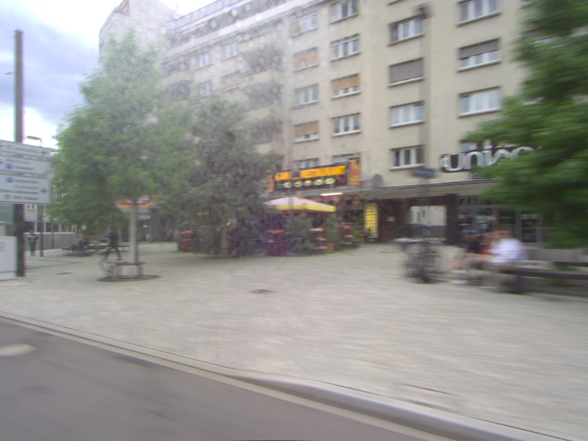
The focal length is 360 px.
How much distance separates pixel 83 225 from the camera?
2211cm

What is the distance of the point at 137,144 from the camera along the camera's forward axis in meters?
11.0

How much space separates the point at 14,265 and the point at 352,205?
2056 centimetres

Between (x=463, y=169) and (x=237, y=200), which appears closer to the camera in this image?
(x=237, y=200)

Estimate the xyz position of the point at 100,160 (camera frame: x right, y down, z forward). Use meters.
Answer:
(-5.40, -1.62, 9.74)

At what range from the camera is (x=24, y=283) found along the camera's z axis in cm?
1015

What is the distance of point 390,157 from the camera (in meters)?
25.4

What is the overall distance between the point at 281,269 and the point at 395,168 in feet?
50.3

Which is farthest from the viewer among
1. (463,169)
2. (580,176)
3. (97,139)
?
(463,169)

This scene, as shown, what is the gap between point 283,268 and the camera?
13335 mm

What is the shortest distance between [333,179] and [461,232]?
8.70 metres

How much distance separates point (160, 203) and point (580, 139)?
13.4 meters

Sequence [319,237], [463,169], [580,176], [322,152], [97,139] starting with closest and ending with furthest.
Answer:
1. [580,176]
2. [97,139]
3. [319,237]
4. [463,169]
5. [322,152]

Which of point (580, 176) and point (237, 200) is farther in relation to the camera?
point (237, 200)

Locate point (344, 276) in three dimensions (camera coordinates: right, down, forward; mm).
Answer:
(1525, 1653, 11171)

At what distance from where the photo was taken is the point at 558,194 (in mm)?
8613

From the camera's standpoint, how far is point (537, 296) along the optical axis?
7.78 m

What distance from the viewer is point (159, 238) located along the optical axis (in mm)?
35710

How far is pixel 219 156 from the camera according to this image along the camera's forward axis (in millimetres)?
15757

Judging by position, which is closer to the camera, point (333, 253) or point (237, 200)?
point (237, 200)

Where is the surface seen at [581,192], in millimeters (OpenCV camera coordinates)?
(5957, -559, 7931)

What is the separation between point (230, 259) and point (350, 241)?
772cm

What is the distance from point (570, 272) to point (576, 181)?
2327 mm
